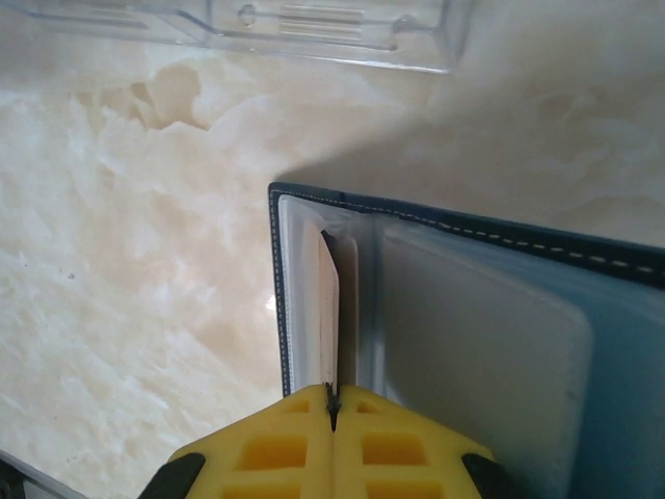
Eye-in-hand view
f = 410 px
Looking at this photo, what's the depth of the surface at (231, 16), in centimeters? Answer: 15.7
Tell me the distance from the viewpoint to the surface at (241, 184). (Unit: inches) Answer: 6.9
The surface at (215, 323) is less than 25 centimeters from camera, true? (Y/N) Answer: Y
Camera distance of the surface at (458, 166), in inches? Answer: 5.5
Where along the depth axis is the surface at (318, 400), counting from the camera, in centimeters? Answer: 8.2
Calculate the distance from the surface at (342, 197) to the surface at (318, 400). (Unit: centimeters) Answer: 9.2
